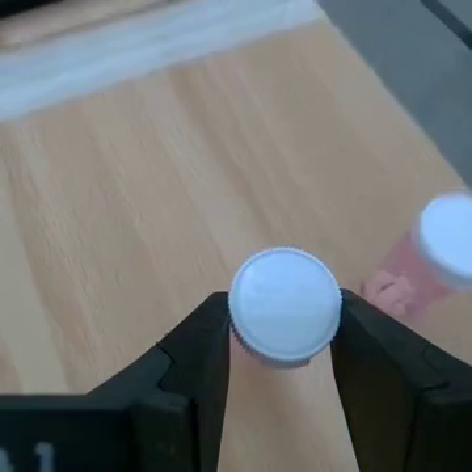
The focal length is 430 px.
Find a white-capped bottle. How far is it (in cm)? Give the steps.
Location: (285, 304)
Edges: (236, 271), (332, 338)
Span in the image = √((332 - 236)² + (338 - 271)²) = 117 px
Real span ≈ 2.6 cm
Depth = focal length · real span / span in the image = 430 · 2.6 / 117 = 9.6 cm
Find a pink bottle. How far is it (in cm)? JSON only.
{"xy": [458, 245], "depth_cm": 12.1}
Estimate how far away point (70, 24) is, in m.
0.447
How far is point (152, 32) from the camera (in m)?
0.237
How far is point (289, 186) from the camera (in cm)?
19.8
